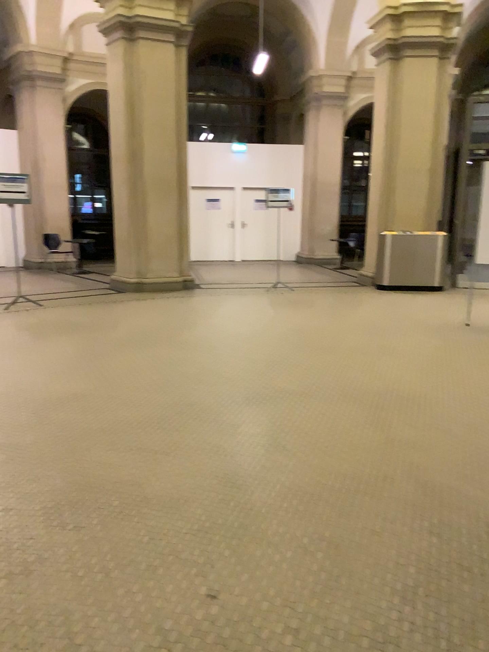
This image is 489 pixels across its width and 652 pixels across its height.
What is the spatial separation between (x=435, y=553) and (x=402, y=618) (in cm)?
44

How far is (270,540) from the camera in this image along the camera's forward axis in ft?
7.40

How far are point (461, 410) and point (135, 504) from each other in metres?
2.40

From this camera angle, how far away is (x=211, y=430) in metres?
3.39

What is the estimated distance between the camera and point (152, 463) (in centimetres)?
292

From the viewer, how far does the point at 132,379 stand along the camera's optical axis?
14.2 ft

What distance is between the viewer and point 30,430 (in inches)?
132

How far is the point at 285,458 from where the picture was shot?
302 cm

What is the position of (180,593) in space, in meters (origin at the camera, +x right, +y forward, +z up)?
(-0.22, 1.93, -0.98)

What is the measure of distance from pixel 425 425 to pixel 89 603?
7.84 feet

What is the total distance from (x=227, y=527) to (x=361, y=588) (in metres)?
0.63

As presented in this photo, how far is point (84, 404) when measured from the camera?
378cm

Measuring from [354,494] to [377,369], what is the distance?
7.21 feet

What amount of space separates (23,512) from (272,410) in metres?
1.79

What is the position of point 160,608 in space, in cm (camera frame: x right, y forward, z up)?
(-29, 187, -100)

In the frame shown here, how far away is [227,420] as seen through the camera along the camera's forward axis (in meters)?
3.56

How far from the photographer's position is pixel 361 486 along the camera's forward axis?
2.72 metres

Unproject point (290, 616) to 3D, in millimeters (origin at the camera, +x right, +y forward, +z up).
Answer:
(159, 1834, -1011)
